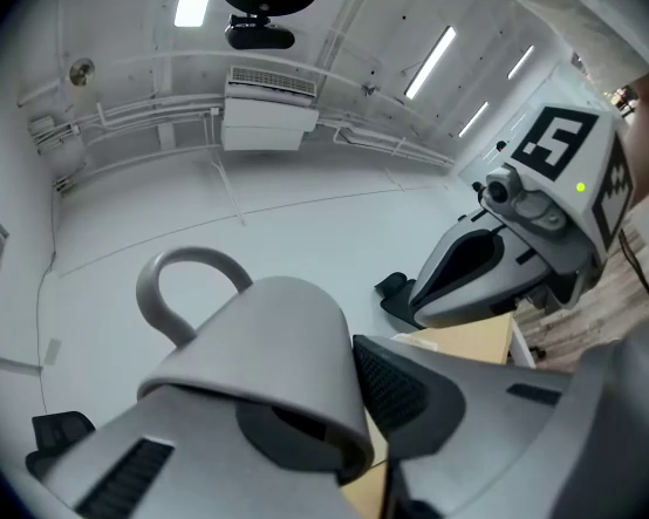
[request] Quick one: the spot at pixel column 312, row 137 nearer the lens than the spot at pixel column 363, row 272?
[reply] No.
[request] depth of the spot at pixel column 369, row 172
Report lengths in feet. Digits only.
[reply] 8.1
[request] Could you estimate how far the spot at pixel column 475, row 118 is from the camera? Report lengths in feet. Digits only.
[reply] 8.5
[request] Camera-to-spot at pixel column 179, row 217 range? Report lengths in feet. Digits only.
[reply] 3.7
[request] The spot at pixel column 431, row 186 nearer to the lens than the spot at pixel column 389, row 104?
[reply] No.
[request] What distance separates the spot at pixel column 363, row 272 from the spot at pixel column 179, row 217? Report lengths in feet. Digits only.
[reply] 5.0
